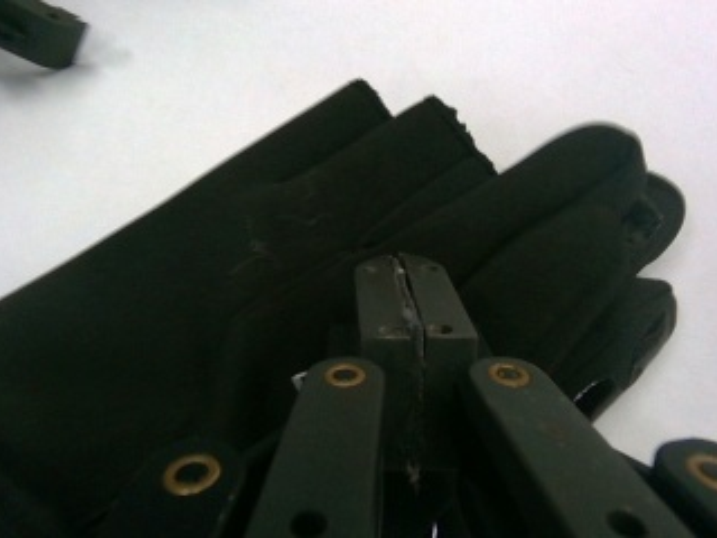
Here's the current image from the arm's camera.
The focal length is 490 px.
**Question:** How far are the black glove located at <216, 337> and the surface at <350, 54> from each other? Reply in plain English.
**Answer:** Roughly 4.9 inches.

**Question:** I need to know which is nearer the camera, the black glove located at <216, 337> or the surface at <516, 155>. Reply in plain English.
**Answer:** The black glove located at <216, 337> sits closer.

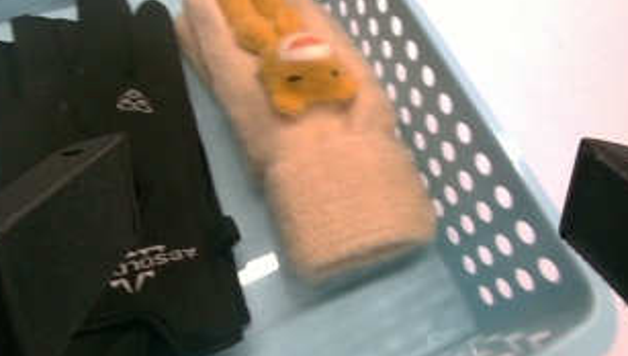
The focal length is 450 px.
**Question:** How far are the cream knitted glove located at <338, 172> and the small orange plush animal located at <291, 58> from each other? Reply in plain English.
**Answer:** Roughly 2.2 inches.

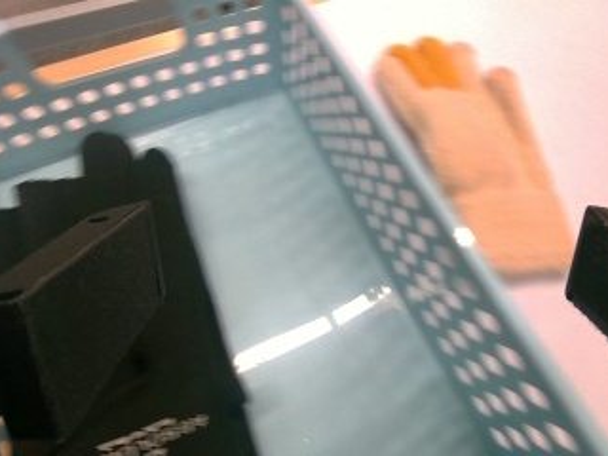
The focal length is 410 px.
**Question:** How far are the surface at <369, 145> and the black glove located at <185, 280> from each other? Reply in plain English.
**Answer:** Roughly 4.4 inches.

